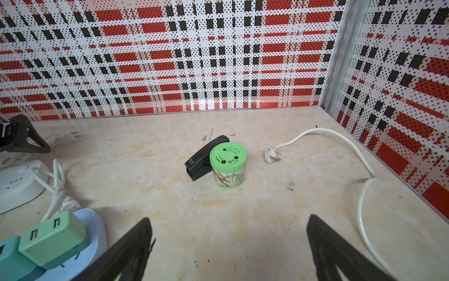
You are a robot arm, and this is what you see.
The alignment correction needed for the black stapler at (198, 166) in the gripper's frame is 51 millimetres left and 95 millimetres down.
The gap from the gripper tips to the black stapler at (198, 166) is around 213 millimetres.
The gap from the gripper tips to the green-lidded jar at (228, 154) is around 194 millimetres.
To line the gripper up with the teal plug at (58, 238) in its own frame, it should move 184 millimetres left and 83 millimetres down.
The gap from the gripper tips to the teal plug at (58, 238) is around 208 millimetres.
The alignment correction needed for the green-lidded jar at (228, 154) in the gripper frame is 5 millimetres right and 69 millimetres down.
